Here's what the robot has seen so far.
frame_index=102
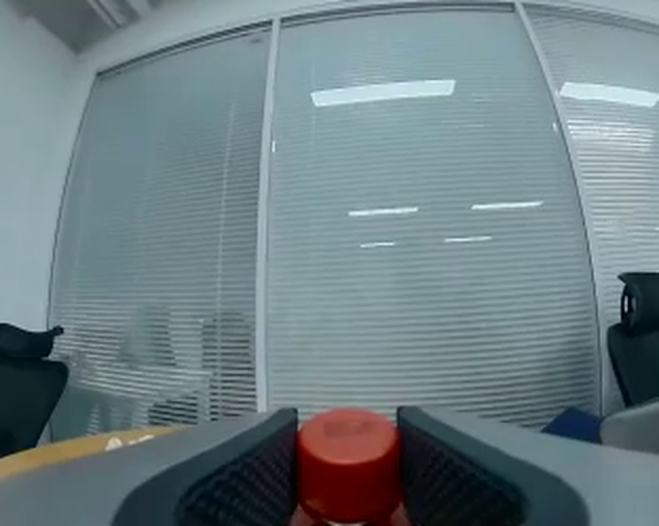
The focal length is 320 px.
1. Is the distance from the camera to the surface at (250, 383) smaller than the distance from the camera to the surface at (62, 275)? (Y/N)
Y
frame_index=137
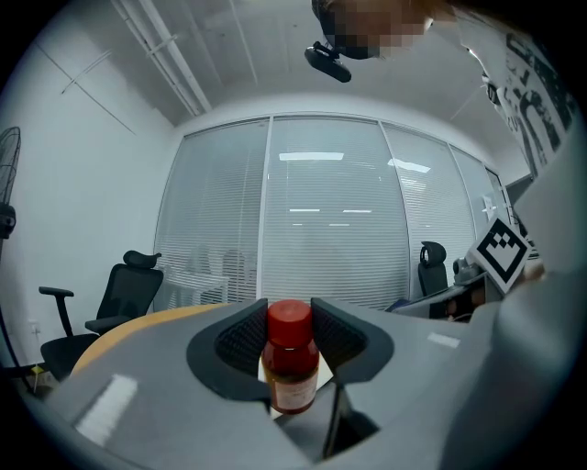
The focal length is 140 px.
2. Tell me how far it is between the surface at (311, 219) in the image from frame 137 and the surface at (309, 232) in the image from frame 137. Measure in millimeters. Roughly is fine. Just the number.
92
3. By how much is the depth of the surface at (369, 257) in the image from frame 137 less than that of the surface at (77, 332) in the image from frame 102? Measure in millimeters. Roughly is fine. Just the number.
288
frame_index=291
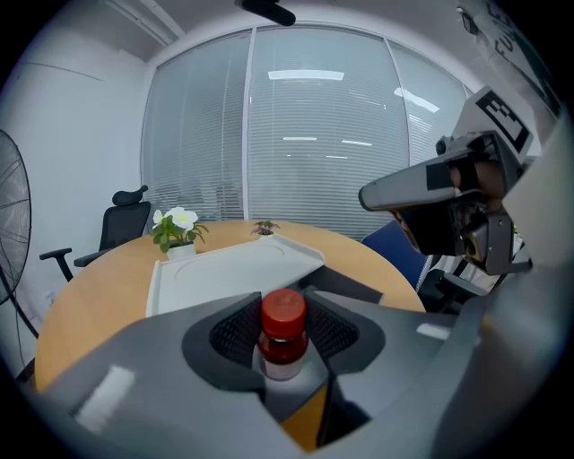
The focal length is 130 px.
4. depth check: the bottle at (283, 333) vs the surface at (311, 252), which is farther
surface at (311, 252)
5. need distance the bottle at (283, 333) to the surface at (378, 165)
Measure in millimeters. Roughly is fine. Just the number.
1004
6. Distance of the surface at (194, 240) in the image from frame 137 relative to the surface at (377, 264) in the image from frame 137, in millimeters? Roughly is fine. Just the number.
1396
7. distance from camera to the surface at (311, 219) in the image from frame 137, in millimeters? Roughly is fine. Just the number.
953
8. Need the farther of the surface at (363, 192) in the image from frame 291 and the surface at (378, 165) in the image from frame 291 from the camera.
surface at (378, 165) in the image from frame 291
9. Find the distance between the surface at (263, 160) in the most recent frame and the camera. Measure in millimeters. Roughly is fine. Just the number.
778
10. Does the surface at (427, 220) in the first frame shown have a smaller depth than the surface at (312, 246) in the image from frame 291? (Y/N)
N
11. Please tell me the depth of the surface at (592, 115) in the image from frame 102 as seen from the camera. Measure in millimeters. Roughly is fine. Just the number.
949
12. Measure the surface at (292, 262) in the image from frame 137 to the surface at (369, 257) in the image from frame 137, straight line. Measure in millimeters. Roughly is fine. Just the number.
537
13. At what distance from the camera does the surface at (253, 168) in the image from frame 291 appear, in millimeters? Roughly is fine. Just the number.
794
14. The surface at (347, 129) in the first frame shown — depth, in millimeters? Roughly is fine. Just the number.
1107
